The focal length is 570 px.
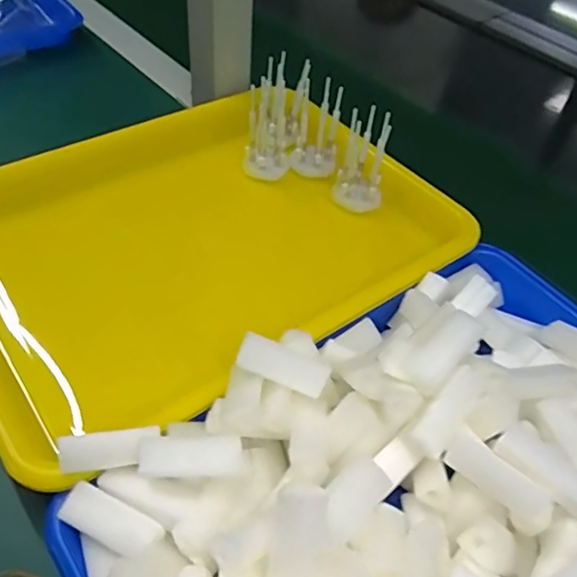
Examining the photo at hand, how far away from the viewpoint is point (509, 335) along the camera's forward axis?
34.9 centimetres

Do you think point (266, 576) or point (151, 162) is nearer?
point (266, 576)

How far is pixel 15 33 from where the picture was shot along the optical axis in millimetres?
598

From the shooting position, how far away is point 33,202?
1.402 feet

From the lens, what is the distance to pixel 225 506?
0.838ft

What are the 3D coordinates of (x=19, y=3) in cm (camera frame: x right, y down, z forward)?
(-31.2, -33.1, 66.0)

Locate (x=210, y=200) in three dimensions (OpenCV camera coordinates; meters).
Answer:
(-0.073, -0.083, 0.532)

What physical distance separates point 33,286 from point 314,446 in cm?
32.6

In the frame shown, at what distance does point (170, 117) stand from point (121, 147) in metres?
0.050

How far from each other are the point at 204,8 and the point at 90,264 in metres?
0.236

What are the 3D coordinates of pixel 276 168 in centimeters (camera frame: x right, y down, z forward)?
(-1.0, -9.9, 46.5)

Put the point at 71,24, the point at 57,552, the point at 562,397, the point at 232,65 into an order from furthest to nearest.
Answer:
the point at 71,24
the point at 232,65
the point at 562,397
the point at 57,552

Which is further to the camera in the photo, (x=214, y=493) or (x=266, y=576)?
(x=214, y=493)

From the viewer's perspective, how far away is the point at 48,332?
1.706 feet

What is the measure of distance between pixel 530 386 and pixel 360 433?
0.337ft

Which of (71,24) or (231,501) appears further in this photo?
(71,24)

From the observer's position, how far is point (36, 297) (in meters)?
0.488

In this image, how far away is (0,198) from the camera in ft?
1.355

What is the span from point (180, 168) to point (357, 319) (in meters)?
0.236

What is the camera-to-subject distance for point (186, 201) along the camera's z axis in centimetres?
51.8

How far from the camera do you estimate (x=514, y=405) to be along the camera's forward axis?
0.313 m

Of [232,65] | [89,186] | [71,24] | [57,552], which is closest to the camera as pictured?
[57,552]

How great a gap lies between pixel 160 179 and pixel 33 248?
0.118 meters
